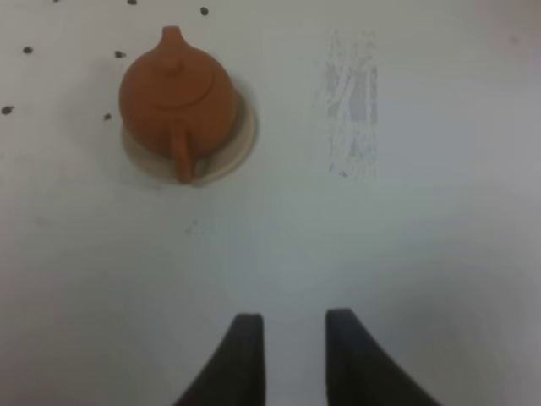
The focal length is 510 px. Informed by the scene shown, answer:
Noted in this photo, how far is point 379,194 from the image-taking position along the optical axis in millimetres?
399

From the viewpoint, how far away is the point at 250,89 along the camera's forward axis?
17.65 inches

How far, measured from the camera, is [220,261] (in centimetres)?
37.3

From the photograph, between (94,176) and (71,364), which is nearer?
(71,364)

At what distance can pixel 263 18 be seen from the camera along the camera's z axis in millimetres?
489

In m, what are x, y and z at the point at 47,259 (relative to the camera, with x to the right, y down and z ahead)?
(-0.162, 0.039, 0.375)

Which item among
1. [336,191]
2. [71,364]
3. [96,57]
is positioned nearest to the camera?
[71,364]

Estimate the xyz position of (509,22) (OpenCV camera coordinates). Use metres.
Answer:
(0.221, -0.170, 0.486)

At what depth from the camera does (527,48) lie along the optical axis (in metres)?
0.470

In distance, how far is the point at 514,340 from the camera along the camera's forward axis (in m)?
0.345

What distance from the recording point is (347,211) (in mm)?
392

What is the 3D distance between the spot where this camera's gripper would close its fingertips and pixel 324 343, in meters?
0.236

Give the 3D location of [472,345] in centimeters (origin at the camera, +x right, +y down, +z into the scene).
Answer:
(13.3, 9.3, 34.4)

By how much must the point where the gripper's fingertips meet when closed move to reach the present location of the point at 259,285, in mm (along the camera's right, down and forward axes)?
(-12, 27, 245)

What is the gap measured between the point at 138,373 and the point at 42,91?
25.8 cm

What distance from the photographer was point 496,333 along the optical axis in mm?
348

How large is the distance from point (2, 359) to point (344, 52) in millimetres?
363

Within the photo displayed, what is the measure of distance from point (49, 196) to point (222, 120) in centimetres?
14.6

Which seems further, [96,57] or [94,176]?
[96,57]

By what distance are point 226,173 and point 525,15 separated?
325mm

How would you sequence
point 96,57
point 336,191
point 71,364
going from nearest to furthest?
point 71,364 < point 336,191 < point 96,57

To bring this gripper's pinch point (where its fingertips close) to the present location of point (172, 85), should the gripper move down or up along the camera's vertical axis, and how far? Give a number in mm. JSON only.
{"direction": "up", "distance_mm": 113}

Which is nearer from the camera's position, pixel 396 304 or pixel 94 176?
pixel 396 304

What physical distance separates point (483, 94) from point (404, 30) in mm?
96

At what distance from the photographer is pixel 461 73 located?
457 millimetres

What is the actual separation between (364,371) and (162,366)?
278mm

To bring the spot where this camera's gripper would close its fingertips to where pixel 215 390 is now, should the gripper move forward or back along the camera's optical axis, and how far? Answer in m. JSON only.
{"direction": "back", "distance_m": 0.036}
